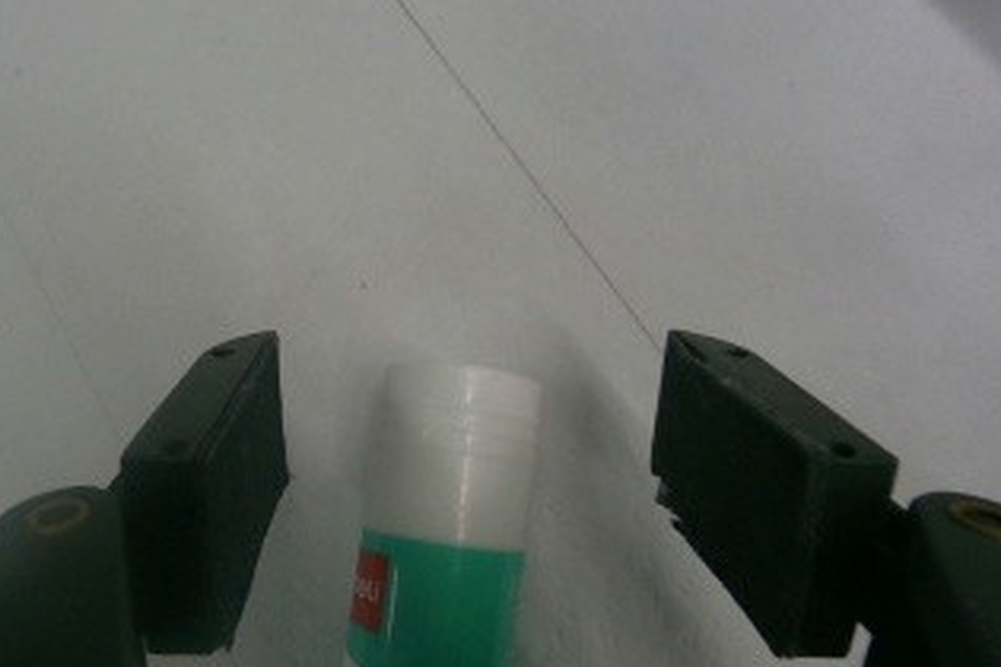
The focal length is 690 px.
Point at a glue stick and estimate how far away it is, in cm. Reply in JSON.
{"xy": [452, 439], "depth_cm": 9.9}
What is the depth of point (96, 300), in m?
0.133
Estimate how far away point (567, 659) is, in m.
0.115
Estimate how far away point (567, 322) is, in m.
0.127
